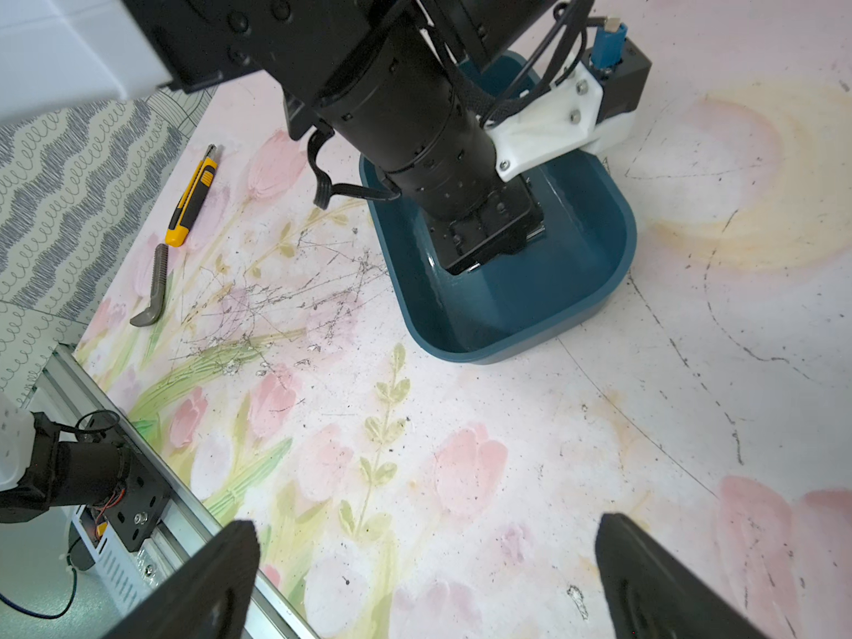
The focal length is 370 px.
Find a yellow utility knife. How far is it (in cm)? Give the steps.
Location: (186, 213)
Endpoints: (170, 245), (213, 158)
Span in pixels = sqrt((213 - 170)**2 + (245 - 158)**2) = 97 px
Actual span ~ 13.8 cm
Depth = focal length * actual span / span in pixels = 370 * 13.8 / 97 = 52.6 cm
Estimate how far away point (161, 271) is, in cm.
54.1
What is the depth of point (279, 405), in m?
0.388
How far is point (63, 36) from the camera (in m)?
0.111
